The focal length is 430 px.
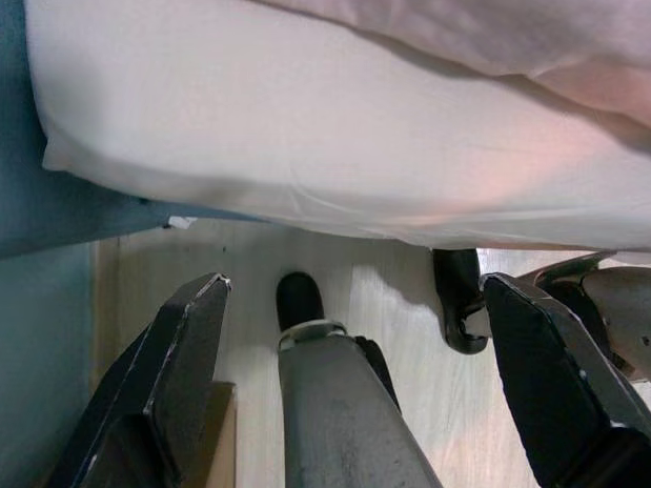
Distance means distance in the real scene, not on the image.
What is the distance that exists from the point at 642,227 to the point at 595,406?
243mm

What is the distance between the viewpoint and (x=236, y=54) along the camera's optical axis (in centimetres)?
25.0

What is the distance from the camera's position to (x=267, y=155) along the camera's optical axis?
0.257 m

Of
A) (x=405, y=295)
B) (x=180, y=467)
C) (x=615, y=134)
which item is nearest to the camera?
(x=180, y=467)

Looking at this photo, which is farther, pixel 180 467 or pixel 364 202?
pixel 364 202

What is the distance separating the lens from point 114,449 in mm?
63

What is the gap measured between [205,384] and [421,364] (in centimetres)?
64.0

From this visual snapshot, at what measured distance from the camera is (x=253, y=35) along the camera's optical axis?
0.247m

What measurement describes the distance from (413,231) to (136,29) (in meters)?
0.215

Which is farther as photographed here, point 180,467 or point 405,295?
point 405,295

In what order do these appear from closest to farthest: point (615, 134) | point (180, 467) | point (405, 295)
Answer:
point (180, 467) → point (615, 134) → point (405, 295)

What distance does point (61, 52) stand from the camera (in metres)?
0.256

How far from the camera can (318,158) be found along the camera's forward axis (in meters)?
0.256

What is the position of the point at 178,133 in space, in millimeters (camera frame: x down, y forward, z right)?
(-67, 257, -89)

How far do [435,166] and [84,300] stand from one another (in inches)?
21.44

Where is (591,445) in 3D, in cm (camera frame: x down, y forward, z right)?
(3.2, 6.7, 4.2)

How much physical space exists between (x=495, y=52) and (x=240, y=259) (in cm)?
51.5

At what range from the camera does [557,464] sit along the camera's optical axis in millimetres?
74

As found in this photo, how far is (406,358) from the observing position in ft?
2.236

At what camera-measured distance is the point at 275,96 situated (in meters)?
0.252

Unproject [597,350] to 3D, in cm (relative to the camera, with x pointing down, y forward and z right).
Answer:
(1.9, 7.6, 4.9)

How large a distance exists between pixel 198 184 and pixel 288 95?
7.9cm

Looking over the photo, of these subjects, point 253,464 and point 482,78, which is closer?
point 482,78
